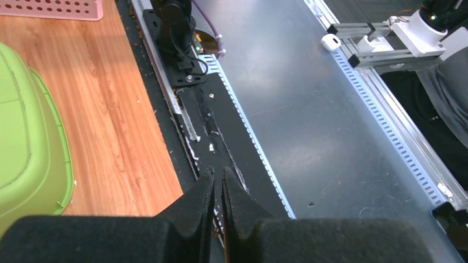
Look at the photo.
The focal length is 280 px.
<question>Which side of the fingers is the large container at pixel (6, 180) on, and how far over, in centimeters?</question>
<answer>18.3 to the left</answer>
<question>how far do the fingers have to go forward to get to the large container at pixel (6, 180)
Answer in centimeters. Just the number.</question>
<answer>4.0</answer>
